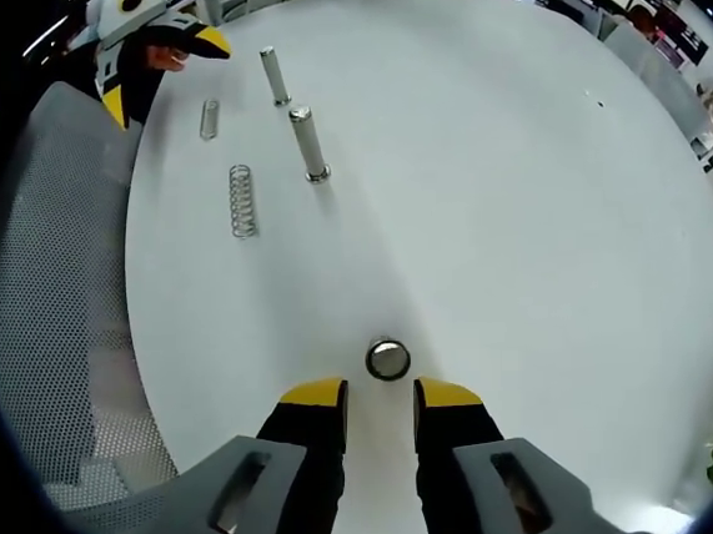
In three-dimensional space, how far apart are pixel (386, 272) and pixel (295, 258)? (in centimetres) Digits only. 5.4
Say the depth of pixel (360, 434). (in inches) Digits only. 4.9
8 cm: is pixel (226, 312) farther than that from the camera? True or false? True.
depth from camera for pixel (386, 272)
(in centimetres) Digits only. 14.8
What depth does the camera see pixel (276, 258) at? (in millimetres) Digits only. 155
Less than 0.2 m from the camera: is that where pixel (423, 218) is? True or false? True.
